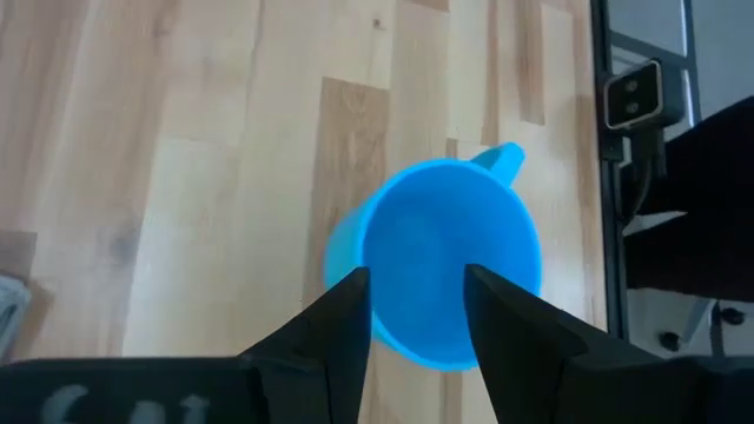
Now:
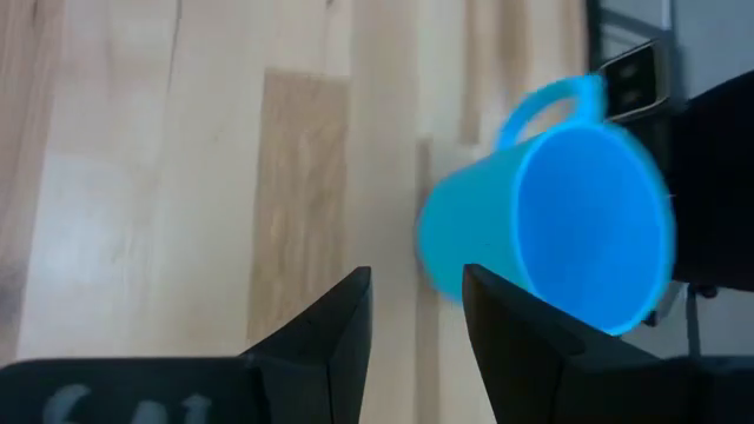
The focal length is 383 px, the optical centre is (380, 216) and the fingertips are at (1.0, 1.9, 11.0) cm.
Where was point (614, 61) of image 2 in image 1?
[618, 78]
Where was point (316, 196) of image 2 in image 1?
[360, 184]
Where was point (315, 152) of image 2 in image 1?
[360, 148]
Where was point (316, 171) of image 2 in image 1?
[361, 164]
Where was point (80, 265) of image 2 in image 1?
[179, 226]
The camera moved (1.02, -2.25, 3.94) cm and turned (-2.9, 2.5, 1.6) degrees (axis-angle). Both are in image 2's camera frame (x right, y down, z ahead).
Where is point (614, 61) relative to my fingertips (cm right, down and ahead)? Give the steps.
In image 1: (618, 78)
Lens distortion: small
Corrected for the turn = (618, 78) rotated by (2.9, -2.5, -1.6) degrees = (596, 53)
Disparity in x = 596 − 614 = -18 px
Pixels from centre = 596 − 380 = 216 px
Depth = (focal length × move right − pixels from centre × move ahead) ÷ disparity = (383 × 1.02 − 216 × 3.94) ÷ (-18) = (390.66 − 851.04) ÷ (-18) = -460.38 ÷ (-18) = 25.6 cm
Right of the camera ≈ 15.8 cm
Down from the camera ≈ -10.5 cm
From the fingertips = (right, down, depth) − fingertips = (15.8, -10.5, 25.6) − (1.0, 1.9, 11.0) = (14.8, -12.4, 14.6) cm
Is that point where the fingertips would close? no
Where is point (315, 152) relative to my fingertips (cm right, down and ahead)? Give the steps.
In image 1: (360, 148)
Lens distortion: small
Corrected for the turn = (360, 148) rotated by (2.9, -2.5, -1.6) degrees = (341, 128)
Disparity in x = 341 − 315 = 26 px
Pixels from centre = 341 − 380 = -39 px
Depth = (focal length × move right − pixels from centre × move ahead) ÷ disparity = (383 × 1.02 − (-39) × 3.94) ÷ 26 = (390.66 − (-153.66)) ÷ 26 = 544.32 ÷ 26 = 20.9 cm
Right of the camera = (x − centre x) × depth ÷ focal length = (315 − 380) × 20.9 ÷ 383 = -3.5 cm
Down from the camera = (y − centre y) × depth ÷ focal length = (152 − 216) × 20.9 ÷ 383 = -3.5 cm
From the fingertips = (right, down, depth) − fingertips = (-3.5, -3.5, 20.9) − (1.0, 1.9, 11.0) = (-4.5, -5.4, 9.9) cm
Is that point where the fingertips would close? no
